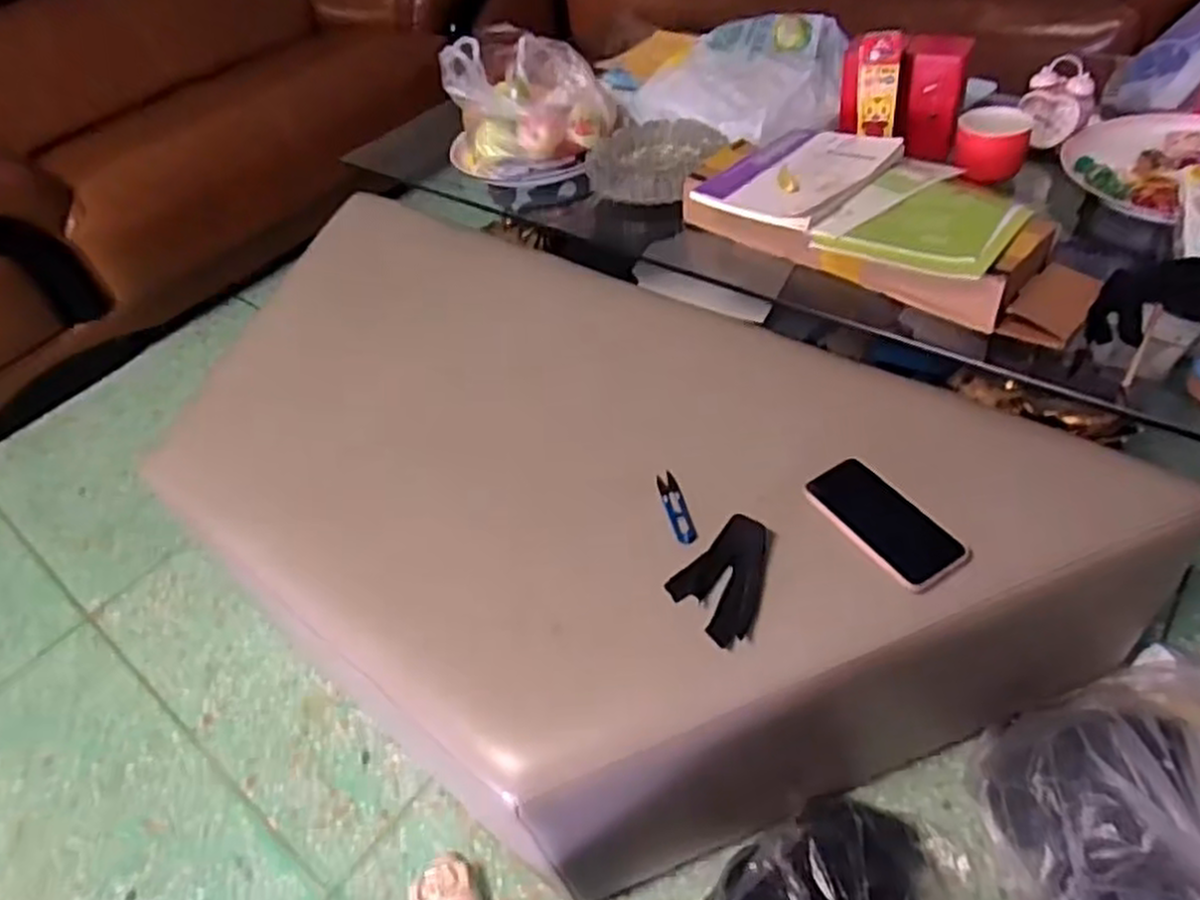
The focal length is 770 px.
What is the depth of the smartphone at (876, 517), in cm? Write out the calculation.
Opposite edges: (826, 470), (946, 575)
Physical span parallel to the image plane ≈ 16.0 cm
Span in pixels = √((946 - 826)² + (575 - 470)²) = 159 px
Distance = focal length × physical span / span in pixels = 770 × 16.0 / 159 = 77.5 cm
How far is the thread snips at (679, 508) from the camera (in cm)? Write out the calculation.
Opposite edges: (665, 472), (692, 544)
Physical span parallel to the image plane ≈ 8.2 cm
Span in pixels = √((692 - 665)² + (544 - 472)²) = 77 px
Distance = focal length × physical span / span in pixels = 770 × 8.2 / 77 = 82.0 cm
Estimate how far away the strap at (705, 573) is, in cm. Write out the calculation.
Opposite edges: (676, 603), (758, 521)
Physical span parallel to the image plane ≈ 11.1 cm
Span in pixels = √((758 - 676)² + (603 - 521)²) = 116 px
Distance = focal length × physical span / span in pixels = 770 × 11.1 / 116 = 73.7 cm
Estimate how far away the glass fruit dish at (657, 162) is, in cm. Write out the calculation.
Opposite edges: (588, 155), (728, 143)
Physical span parallel to the image plane ≈ 22.7 cm
Span in pixels = √((728 - 588)² + (155 - 143)²) = 141 px
Distance = focal length × physical span / span in pixels = 770 × 22.7 / 141 = 124.0 cm
